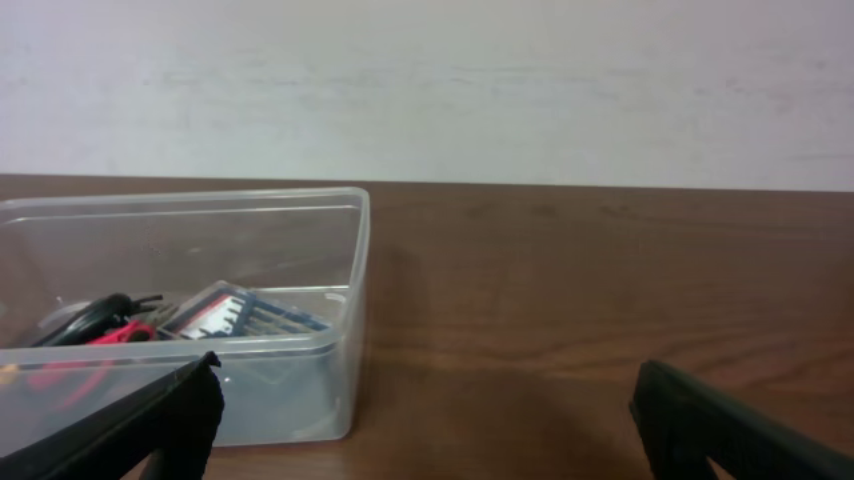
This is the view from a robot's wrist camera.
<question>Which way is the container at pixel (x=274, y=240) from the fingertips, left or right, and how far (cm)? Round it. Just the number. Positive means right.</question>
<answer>-14</answer>
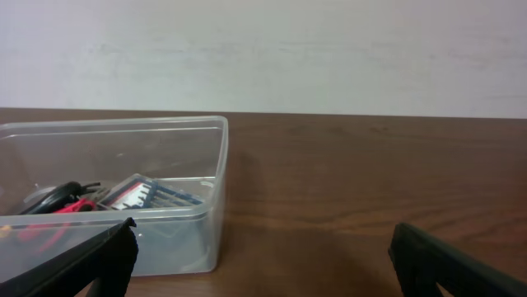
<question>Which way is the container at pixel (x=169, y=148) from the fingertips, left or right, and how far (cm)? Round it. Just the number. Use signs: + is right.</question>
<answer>-14</answer>
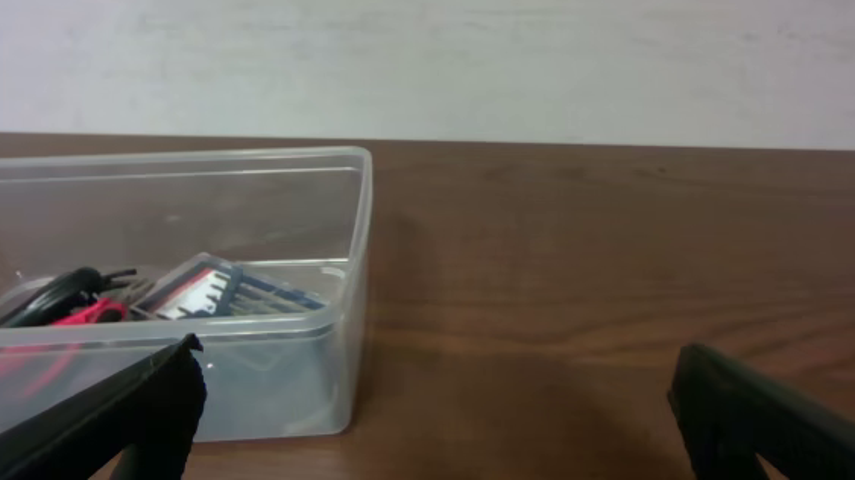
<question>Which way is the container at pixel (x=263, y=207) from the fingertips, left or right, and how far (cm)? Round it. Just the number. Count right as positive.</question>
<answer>-14</answer>
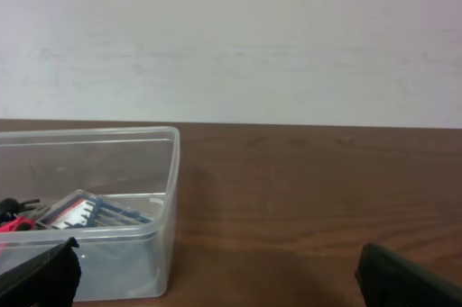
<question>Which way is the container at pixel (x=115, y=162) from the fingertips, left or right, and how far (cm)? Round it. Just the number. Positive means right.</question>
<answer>-14</answer>
